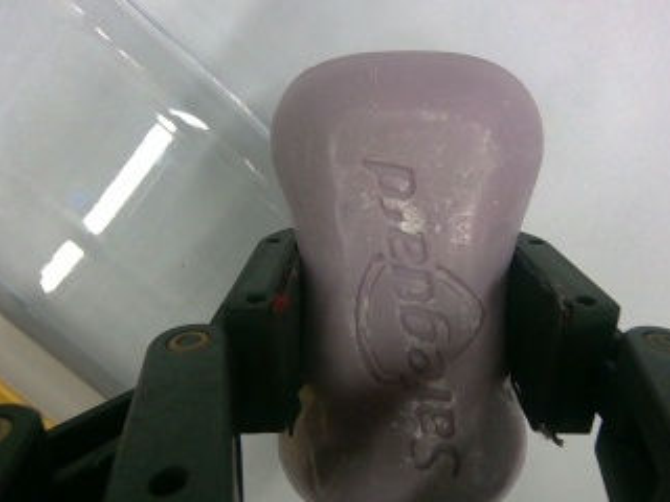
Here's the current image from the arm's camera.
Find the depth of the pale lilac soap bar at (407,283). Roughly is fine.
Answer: 8 cm
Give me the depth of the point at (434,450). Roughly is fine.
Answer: 8 cm
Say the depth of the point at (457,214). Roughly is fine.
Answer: 8 cm
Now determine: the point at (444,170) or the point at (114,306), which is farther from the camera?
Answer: The point at (114,306)
